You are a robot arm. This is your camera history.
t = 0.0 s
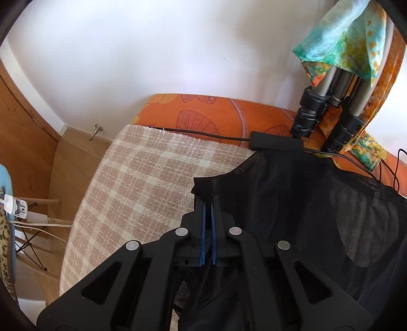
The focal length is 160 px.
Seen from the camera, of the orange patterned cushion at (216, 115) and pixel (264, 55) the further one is the orange patterned cushion at (216, 115).
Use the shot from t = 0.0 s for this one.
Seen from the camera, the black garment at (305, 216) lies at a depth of 10.6cm.
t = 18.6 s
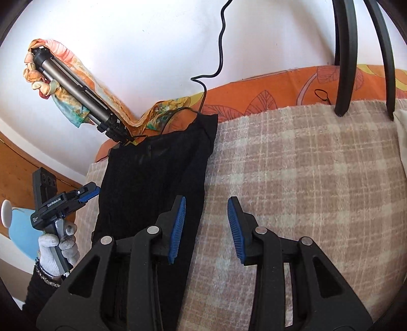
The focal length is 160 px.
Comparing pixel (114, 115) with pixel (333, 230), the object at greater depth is pixel (114, 115).
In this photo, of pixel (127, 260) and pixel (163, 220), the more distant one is pixel (163, 220).
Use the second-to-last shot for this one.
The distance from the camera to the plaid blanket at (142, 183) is 17.7cm.
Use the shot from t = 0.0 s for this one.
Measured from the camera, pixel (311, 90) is 11.7cm away.
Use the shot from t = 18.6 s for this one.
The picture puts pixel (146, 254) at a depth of 6.0cm.
